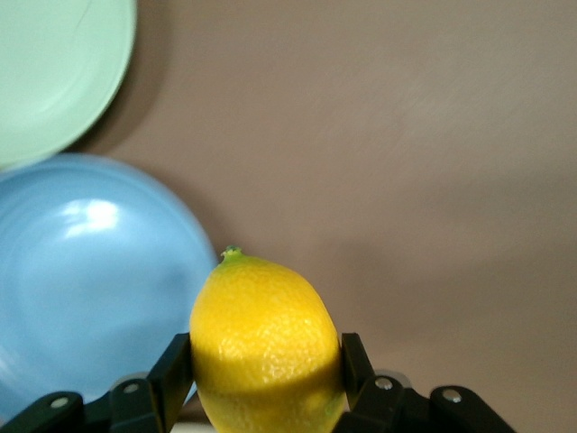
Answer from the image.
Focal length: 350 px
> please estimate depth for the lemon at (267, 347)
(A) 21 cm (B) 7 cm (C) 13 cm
C
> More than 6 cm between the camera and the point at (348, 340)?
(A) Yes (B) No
A
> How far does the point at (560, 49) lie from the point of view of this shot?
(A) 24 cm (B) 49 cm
A
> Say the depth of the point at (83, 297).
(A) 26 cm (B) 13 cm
A
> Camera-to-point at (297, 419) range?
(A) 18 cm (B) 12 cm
B
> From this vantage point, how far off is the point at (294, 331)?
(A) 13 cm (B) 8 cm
A
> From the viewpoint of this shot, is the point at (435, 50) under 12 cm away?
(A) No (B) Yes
A
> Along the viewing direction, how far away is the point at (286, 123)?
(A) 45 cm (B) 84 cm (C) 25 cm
C
